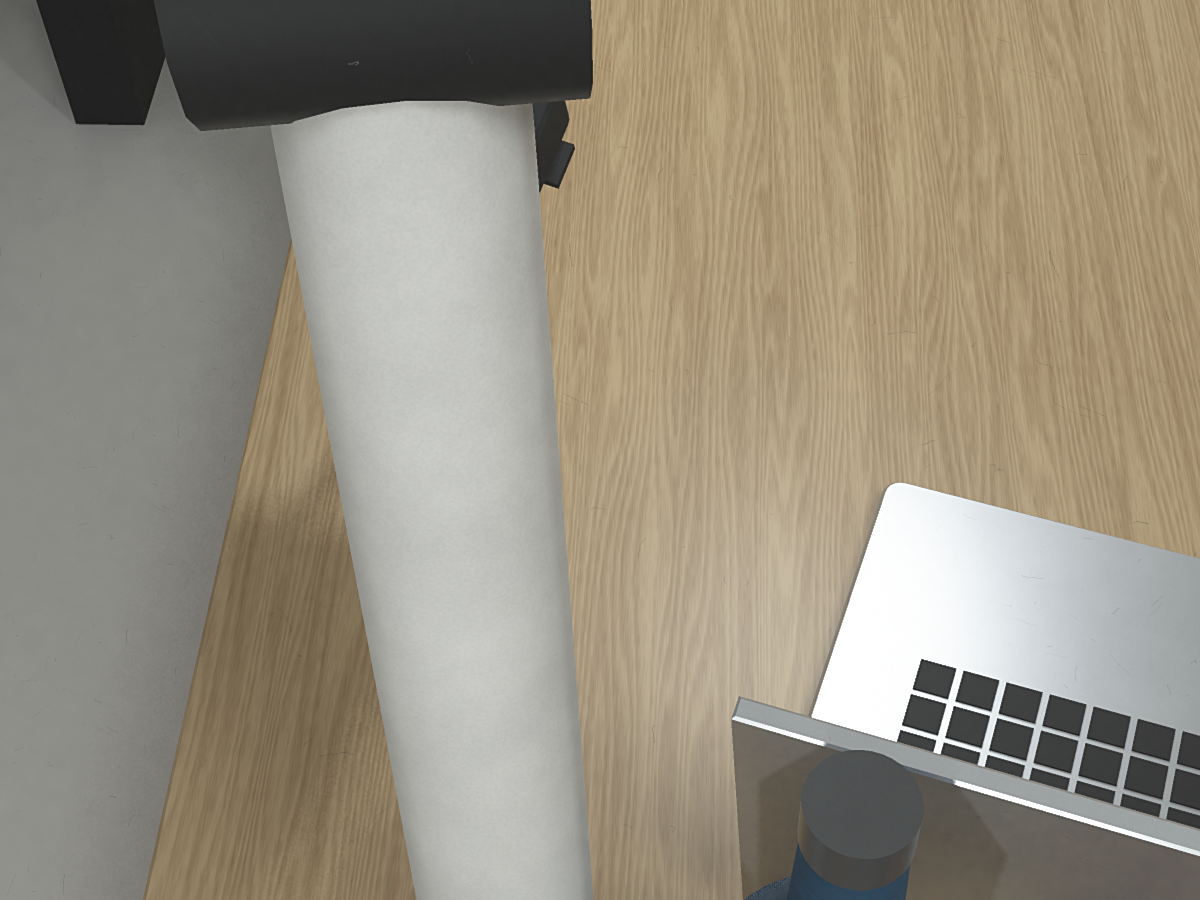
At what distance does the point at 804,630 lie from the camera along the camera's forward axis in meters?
0.847

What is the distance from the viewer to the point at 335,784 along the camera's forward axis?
31.67 inches

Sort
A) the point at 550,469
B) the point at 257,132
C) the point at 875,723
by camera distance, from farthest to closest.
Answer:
the point at 257,132 → the point at 875,723 → the point at 550,469

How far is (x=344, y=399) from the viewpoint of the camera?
363 millimetres

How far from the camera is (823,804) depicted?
0.457m

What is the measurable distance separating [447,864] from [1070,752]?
0.405m

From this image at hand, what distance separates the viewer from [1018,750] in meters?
0.791

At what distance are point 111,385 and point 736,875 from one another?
1.555 metres

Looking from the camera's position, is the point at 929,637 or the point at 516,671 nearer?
the point at 516,671

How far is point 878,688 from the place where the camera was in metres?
0.813

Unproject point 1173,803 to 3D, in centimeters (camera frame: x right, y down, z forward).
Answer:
(23.9, 14.7, 77.4)

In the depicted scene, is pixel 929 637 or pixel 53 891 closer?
pixel 929 637

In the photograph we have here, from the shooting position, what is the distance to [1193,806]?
2.533ft

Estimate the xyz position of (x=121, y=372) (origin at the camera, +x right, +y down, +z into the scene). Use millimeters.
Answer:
(-562, -91, 2185)

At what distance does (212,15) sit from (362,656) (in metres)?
0.580

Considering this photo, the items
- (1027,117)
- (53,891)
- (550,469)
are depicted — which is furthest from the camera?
(53,891)

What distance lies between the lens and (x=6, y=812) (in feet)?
5.986

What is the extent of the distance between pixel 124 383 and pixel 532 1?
77.07 inches

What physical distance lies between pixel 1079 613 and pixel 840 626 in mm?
107

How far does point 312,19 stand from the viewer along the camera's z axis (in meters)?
0.293

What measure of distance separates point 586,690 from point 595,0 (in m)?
0.492

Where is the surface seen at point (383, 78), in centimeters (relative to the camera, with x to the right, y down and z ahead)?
(-3.5, -6.1, 30.4)
